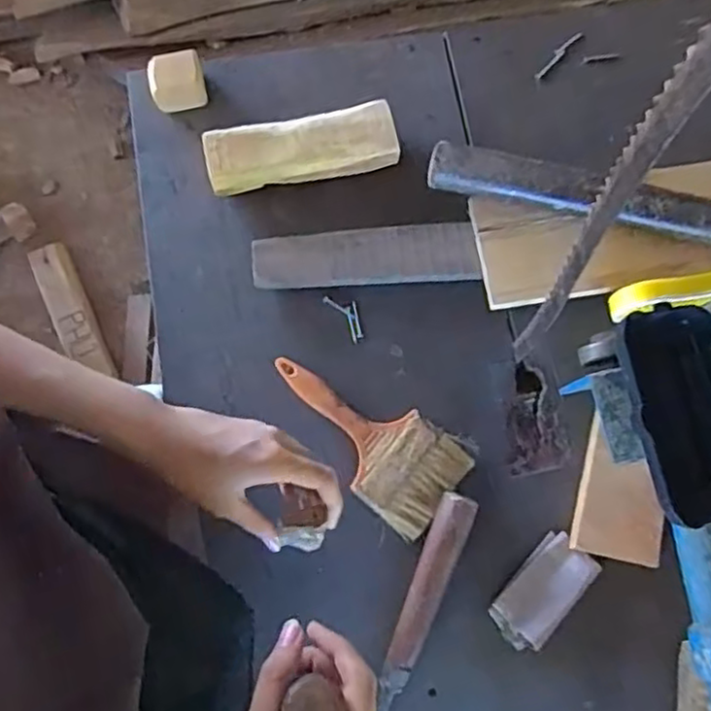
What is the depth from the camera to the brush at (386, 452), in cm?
59.6
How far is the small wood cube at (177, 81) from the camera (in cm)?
65.1
